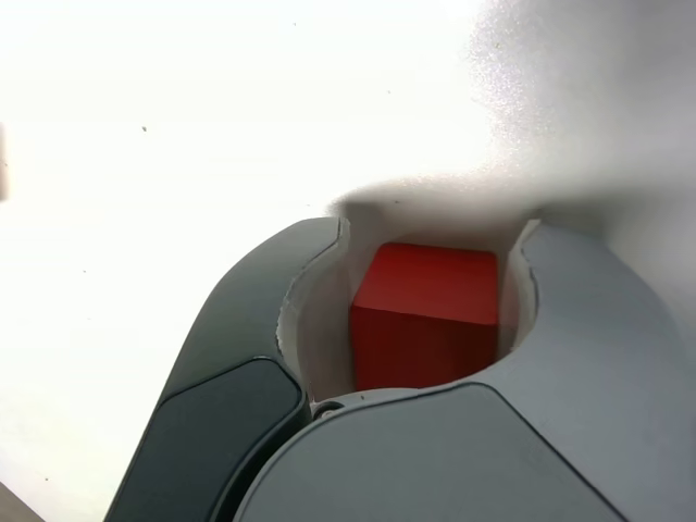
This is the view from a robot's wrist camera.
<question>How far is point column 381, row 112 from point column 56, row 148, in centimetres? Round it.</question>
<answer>That's roughly 14 centimetres.</answer>
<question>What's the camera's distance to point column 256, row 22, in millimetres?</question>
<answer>Close to 128 millimetres.</answer>
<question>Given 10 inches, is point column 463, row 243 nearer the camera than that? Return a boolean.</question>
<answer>true</answer>
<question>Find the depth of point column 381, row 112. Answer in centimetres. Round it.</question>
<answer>13 centimetres from the camera.</answer>
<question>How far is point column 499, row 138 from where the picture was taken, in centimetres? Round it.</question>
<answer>12 centimetres, roughly.</answer>
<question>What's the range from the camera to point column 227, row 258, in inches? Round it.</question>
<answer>Roughly 7 inches from the viewpoint.</answer>
